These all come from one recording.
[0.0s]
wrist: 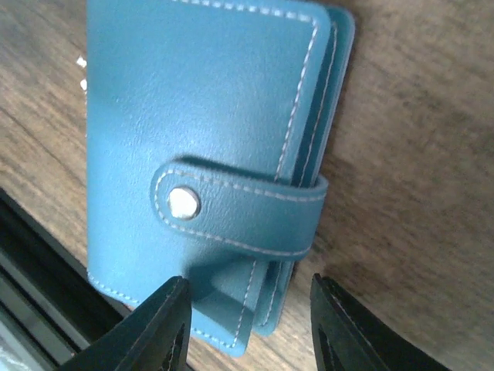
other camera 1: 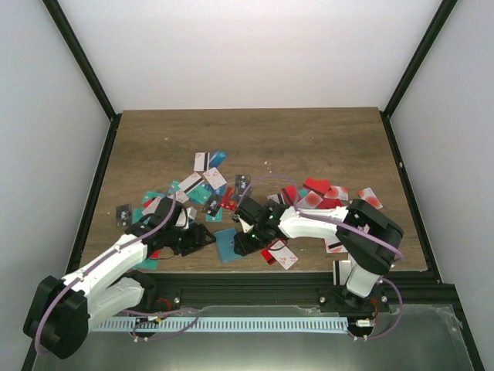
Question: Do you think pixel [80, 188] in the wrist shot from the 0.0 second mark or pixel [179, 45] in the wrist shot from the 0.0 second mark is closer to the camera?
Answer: Pixel [179, 45] in the wrist shot from the 0.0 second mark

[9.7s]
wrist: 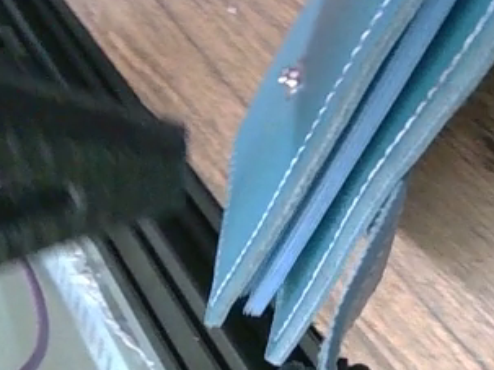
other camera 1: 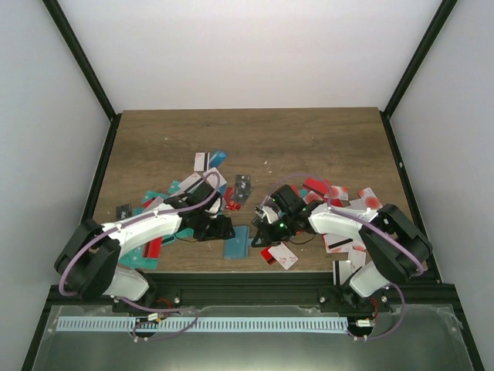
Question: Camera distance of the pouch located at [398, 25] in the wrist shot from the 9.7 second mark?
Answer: 78 mm

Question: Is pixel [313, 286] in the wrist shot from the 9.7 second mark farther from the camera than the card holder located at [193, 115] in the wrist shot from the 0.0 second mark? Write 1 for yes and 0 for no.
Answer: 1

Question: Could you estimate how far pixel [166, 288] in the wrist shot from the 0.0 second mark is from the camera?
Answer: 82 mm

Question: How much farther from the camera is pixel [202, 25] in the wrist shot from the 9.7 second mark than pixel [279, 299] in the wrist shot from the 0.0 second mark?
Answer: 124 mm

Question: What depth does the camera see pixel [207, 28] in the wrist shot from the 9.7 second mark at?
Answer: 217 mm

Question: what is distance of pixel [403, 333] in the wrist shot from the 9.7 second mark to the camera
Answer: 165 mm

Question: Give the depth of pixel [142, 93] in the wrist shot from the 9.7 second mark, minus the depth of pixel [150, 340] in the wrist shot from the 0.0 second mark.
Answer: 205 mm

